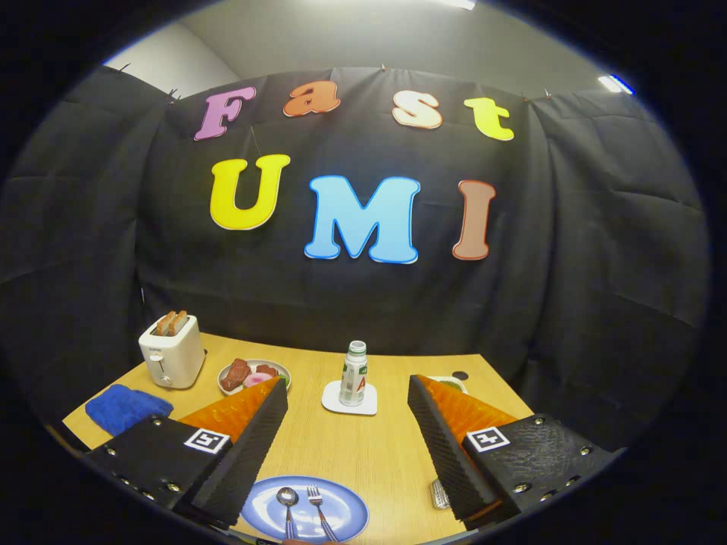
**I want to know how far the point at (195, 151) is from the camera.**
~717 mm

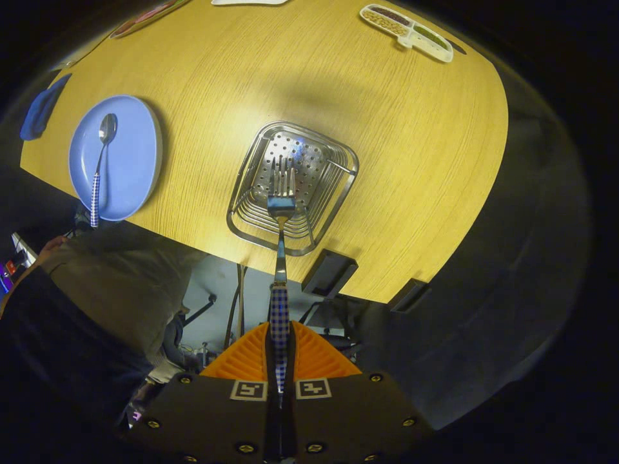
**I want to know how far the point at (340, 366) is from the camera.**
~80 mm

